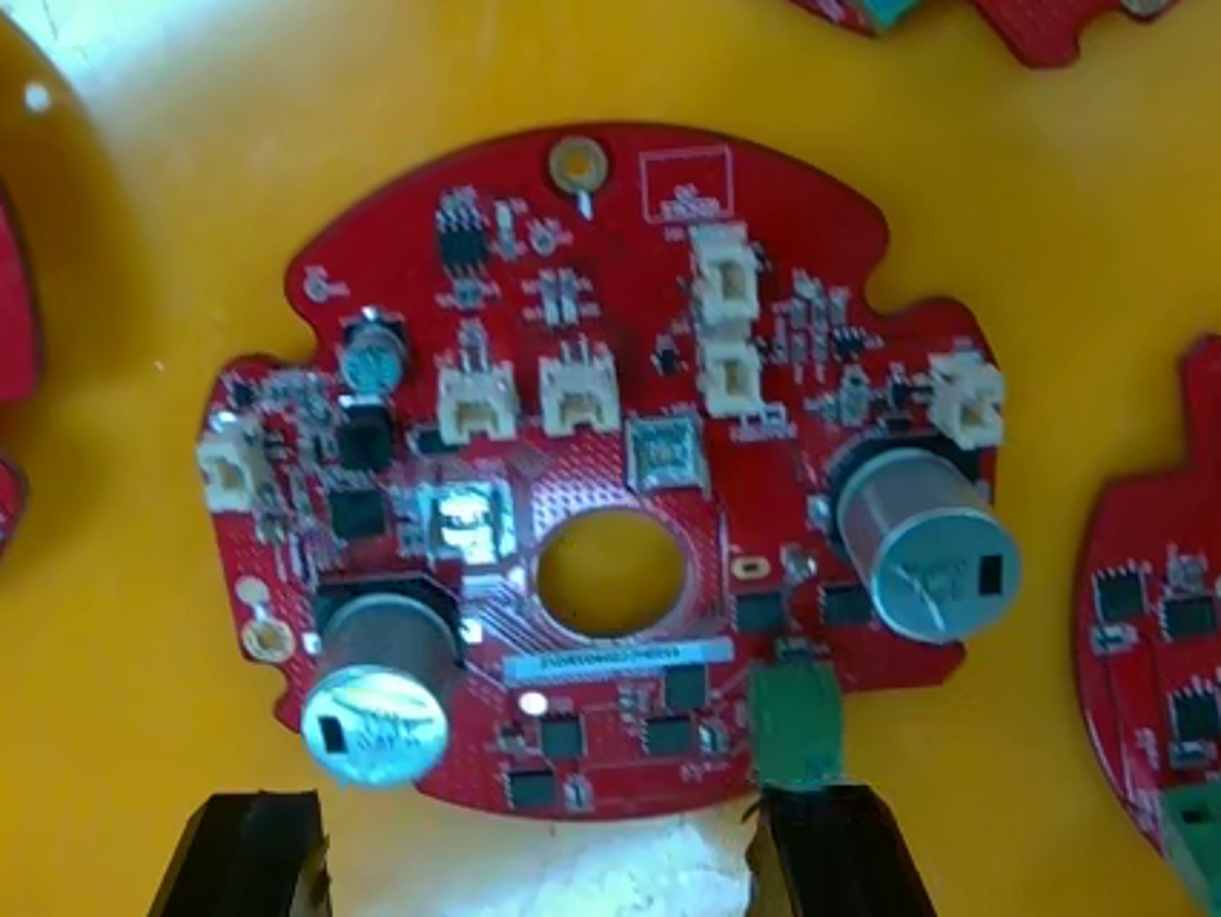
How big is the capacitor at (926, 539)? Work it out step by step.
Actual span ≈ 2.1 cm
Endpoints: (883, 453), (973, 632)
Span in the image = √((973 − 883)² + (632 − 453)²) = 200 px
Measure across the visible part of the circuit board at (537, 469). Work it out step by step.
Actual span ≈ 8.9 cm
Endpoints: (204, 469), (993, 469)
Span in the image = 993 − 204 = 789 px
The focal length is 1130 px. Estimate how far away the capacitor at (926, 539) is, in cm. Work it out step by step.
Distance = focal length × actual span ÷ span in the image = 1130 × 2.1 ÷ 200 = 11.9 cm
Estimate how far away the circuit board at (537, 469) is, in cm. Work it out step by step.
Distance = focal length × actual span ÷ span in the image = 1130 × 8.9 ÷ 789 = 12.7 cm
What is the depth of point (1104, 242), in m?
0.14
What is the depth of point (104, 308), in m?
0.14
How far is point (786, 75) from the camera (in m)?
0.13
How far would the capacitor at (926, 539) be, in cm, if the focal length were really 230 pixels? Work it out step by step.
Distance = focal length × actual span ÷ span in the image = 230 × 2.1 ÷ 200 = 2.4 cm
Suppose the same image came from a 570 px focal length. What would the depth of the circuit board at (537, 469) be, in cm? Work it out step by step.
Distance = focal length × actual span ÷ span in the image = 570 × 8.9 ÷ 789 = 6.4 cm
